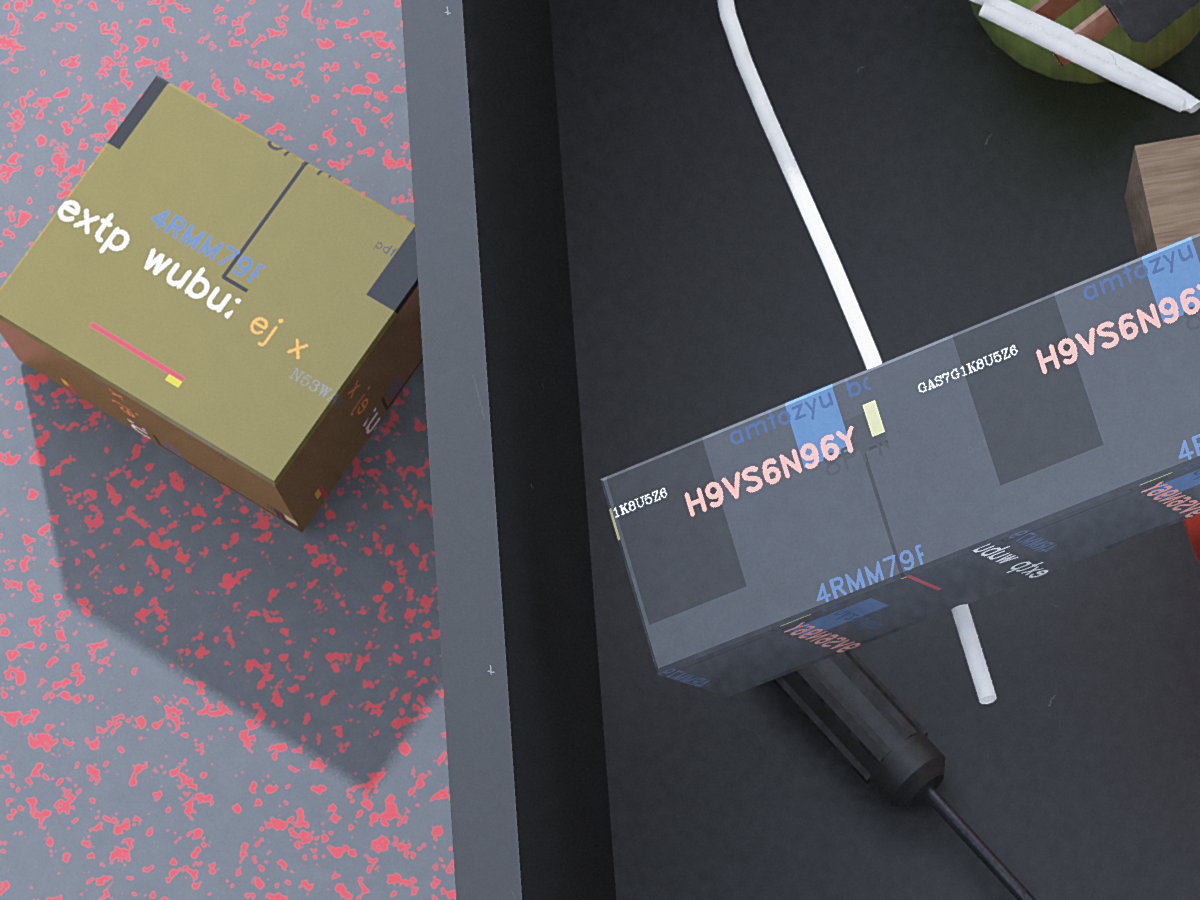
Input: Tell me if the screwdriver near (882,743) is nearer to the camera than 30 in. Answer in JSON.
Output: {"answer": false}
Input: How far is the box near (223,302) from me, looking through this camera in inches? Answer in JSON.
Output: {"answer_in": 40.4}
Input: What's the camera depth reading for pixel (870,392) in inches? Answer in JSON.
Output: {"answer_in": 33.9}
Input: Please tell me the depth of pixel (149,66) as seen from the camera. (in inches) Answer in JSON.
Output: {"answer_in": 42.8}
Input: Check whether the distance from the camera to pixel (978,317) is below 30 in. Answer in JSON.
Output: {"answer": false}
